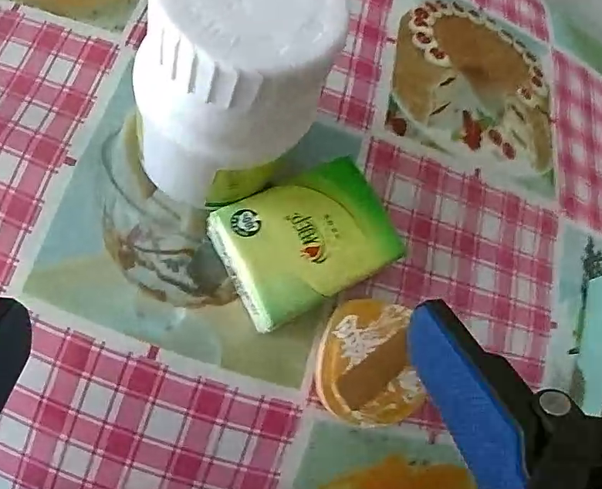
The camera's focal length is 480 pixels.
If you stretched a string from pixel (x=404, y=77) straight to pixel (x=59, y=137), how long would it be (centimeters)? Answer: about 17.1 cm
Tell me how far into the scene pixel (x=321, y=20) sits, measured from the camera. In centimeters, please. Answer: about 10.3 cm
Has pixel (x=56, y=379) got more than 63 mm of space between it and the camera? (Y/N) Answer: Y
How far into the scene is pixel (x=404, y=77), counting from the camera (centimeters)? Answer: about 23.2 cm
